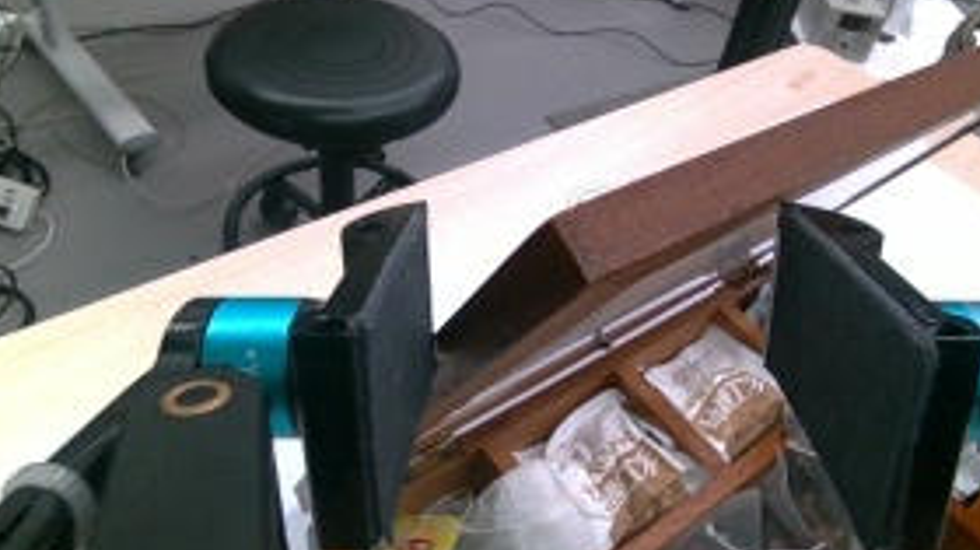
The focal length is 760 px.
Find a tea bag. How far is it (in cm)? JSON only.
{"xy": [719, 383], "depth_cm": 30.3}
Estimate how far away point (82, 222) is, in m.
1.265
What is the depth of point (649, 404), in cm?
28.5
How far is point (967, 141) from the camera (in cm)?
59.9
